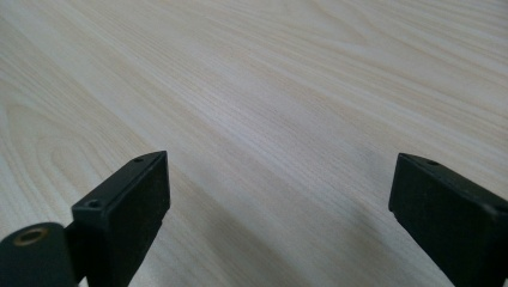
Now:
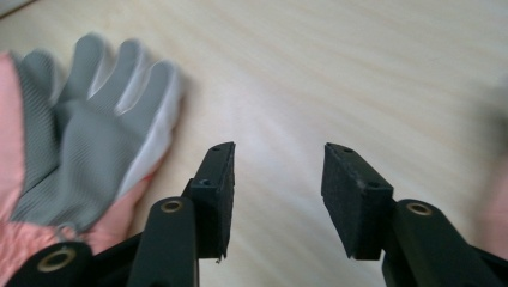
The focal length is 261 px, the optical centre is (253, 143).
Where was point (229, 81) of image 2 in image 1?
out of view
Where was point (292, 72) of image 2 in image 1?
out of view
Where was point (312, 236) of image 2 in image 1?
[373, 72]
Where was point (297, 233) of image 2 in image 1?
[358, 71]
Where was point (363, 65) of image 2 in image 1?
out of view
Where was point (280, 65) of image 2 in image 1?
out of view
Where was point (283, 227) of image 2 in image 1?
[342, 68]
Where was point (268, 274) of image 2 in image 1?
[336, 104]
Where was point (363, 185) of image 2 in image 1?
on the gripper
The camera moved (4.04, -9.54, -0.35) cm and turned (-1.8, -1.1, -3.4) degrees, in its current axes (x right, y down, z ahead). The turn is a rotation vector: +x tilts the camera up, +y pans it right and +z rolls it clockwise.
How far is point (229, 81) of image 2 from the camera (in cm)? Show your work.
In image 1: out of view, so can't triangulate
Estimated depth: about 20.6 cm
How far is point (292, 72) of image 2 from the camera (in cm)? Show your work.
In image 1: out of view, so can't triangulate
Estimated depth: about 20.6 cm
